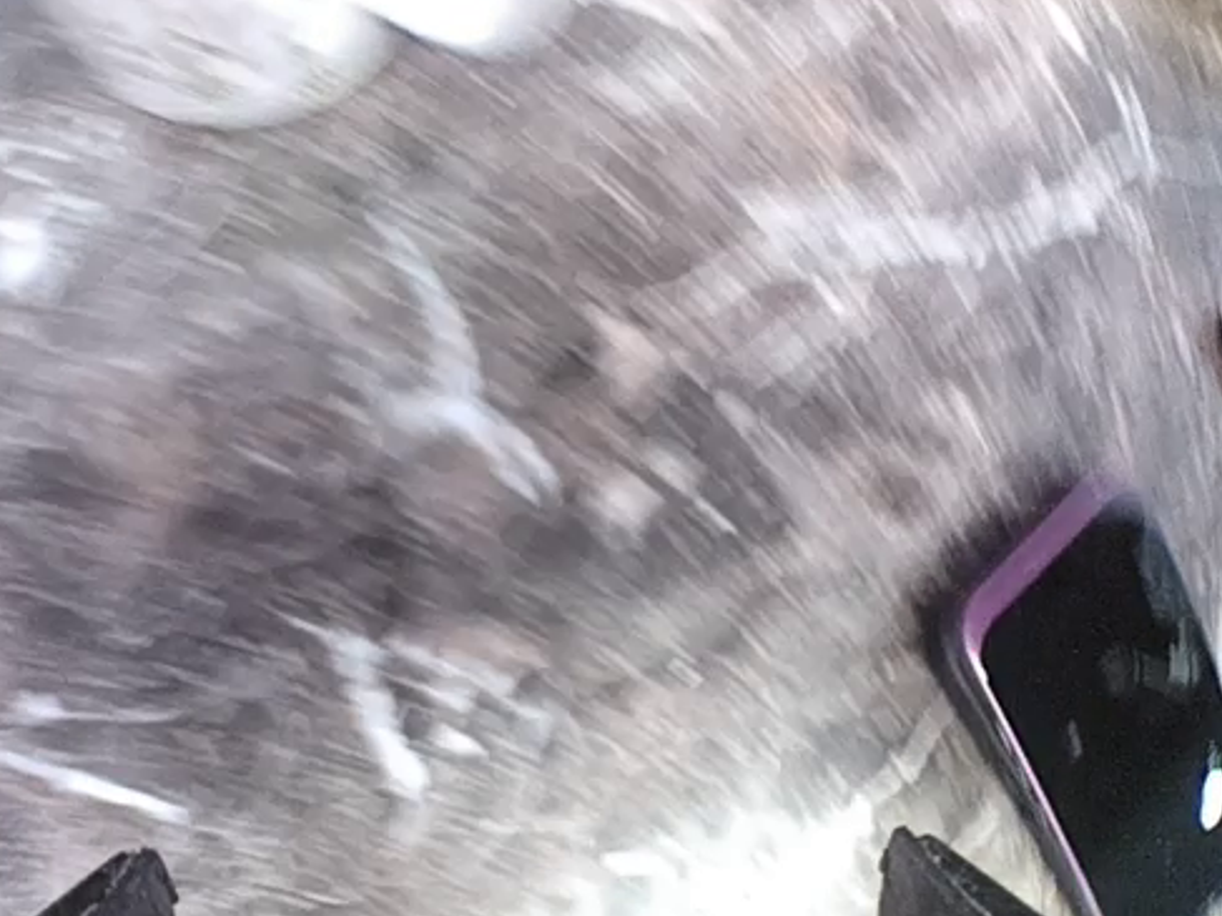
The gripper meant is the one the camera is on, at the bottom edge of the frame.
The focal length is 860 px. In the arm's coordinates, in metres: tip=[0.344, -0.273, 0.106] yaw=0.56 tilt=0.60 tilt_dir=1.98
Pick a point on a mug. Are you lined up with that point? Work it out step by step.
Mug: pixel (204, 31)
Going straight down, the gripper lands at: (486, 767)
Gap right in the picture ≈ -0.060 m
Gap up in the picture ≈ 0.152 m
Picture right, in the arm's axes = (cos(yaw), sin(yaw)) = (cos(0.56), sin(0.56)) = (0.847, 0.531)
Picture up, in the arm's axes = (-sin(yaw), cos(yaw)) = (-0.531, 0.847)
Move = gap right × picture right + gap up × picture up = -0.060 × (0.847, 0.531) + 0.152 × (-0.531, 0.847) = (-0.132, 0.097) m
Target = tip + move = (0.344, -0.273) + (-0.132, 0.097) = (0.212, -0.176) m
Distance to move = √((-0.132)² + 0.097²) = 0.164 m
Lined up (within 0.02 m)? 0.164 ≥ 0.02, so no
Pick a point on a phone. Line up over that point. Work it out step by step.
Phone: pixel (1077, 666)
Going straight down, the gripper lands at: (486, 767)
Gap right in the picture ≈ 0.144 m
Gap up in the picture ≈ 0.013 m
Picture right, in the arm's axes = (cos(yaw), sin(yaw)) = (cos(0.56), sin(0.56)) = (0.847, 0.531)
Picture up, in the arm's axes = (-sin(yaw), cos(yaw)) = (-0.531, 0.847)
Move = gap right × picture right + gap up × picture up = 0.144 × (0.847, 0.531) + 0.013 × (-0.531, 0.847) = (0.115, 0.087) m
Target = tip + move = (0.344, -0.273) + (0.115, 0.087) = (0.459, -0.186) m
Distance to move = √(0.115² + 0.087²) = 0.144 m
Already lined up (within 0.02 m)? 0.144 ≥ 0.02, so no
